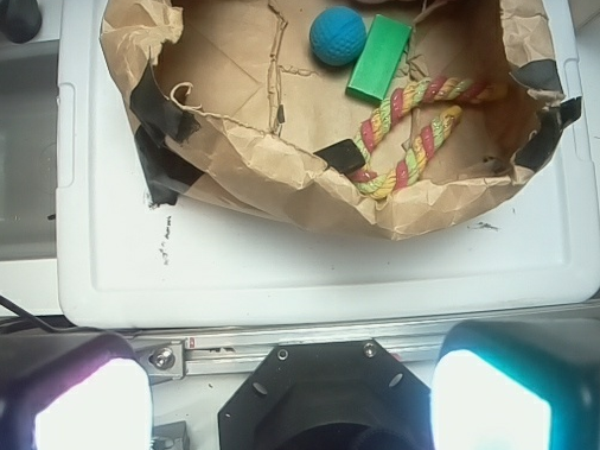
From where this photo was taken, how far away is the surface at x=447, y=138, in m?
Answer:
0.297
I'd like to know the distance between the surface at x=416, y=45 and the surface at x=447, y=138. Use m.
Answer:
0.078
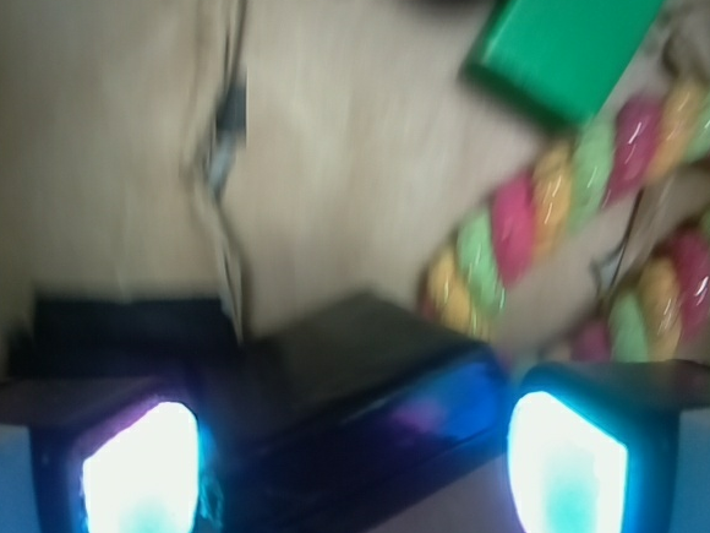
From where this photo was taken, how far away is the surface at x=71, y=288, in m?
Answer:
0.090
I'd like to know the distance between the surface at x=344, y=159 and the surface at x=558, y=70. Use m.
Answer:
0.050
